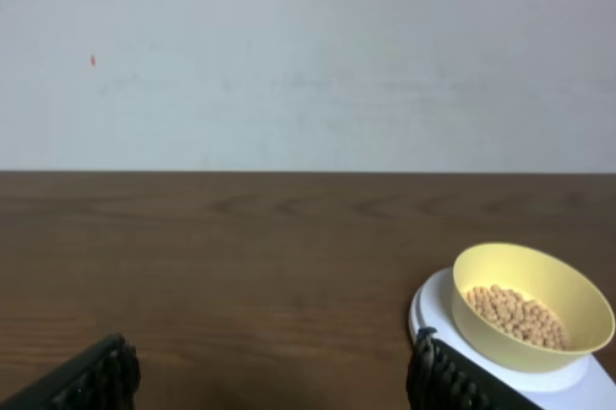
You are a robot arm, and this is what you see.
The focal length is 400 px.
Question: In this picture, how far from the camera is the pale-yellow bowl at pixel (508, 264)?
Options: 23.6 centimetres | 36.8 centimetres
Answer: 36.8 centimetres

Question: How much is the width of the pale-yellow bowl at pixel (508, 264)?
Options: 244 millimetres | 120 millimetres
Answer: 120 millimetres

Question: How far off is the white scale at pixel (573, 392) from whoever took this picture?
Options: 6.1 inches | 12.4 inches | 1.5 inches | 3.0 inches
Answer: 12.4 inches

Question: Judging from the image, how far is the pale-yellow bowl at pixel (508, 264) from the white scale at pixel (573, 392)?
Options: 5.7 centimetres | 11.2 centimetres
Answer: 11.2 centimetres

